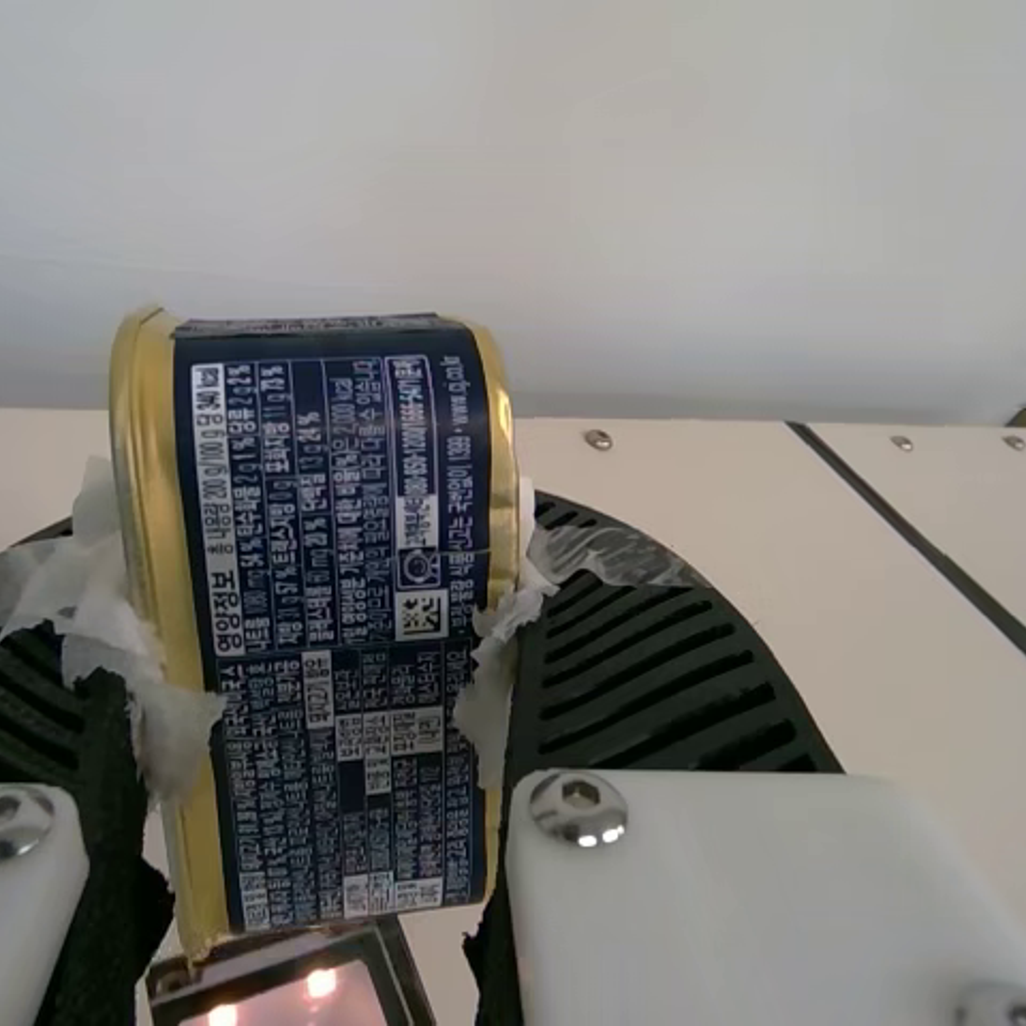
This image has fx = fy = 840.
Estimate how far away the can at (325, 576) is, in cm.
11.3
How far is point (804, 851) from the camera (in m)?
0.07
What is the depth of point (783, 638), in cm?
34.9
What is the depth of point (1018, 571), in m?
0.46
